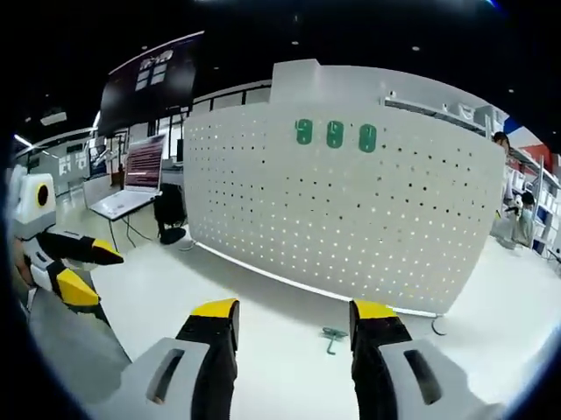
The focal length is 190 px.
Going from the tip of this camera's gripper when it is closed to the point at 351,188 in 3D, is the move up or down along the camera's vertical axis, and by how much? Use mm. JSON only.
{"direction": "up", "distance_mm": 98}

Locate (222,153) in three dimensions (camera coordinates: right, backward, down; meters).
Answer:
(-0.150, -0.365, -0.133)

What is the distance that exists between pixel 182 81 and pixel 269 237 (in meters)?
0.599

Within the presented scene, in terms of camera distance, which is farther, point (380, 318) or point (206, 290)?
point (206, 290)

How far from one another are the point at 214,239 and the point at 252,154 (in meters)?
0.252

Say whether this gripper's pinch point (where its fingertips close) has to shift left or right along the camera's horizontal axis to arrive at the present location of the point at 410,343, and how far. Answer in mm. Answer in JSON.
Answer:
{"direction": "right", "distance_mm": 34}

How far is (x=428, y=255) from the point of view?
0.835ft

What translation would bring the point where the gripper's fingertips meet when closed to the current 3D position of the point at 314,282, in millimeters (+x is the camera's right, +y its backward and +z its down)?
(35, -239, 84)

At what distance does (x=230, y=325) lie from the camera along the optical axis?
7.5 centimetres

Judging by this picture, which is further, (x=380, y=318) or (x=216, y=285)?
(x=216, y=285)

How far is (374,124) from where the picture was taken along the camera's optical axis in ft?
0.770

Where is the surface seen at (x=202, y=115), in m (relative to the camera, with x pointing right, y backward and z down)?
(-0.215, -0.361, -0.241)

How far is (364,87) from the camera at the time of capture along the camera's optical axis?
211.5 centimetres

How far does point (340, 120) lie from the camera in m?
0.254

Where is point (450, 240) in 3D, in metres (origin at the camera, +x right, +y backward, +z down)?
(0.272, -0.229, 0.043)

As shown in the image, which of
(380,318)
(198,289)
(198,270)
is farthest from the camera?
(198,270)

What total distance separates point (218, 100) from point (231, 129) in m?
4.593

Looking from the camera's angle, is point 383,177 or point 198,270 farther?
point 198,270

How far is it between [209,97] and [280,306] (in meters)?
5.138

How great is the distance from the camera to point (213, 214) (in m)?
0.430

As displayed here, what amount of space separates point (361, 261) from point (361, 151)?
18.8cm

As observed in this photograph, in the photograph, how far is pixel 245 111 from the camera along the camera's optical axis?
31.2 centimetres

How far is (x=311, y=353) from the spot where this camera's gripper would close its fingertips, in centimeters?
19.3

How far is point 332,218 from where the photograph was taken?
309 millimetres

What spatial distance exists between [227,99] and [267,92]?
1.127 meters

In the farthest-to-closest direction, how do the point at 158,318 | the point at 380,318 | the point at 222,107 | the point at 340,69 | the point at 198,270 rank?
1. the point at 222,107
2. the point at 340,69
3. the point at 198,270
4. the point at 158,318
5. the point at 380,318

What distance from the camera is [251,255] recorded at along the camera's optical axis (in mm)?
415
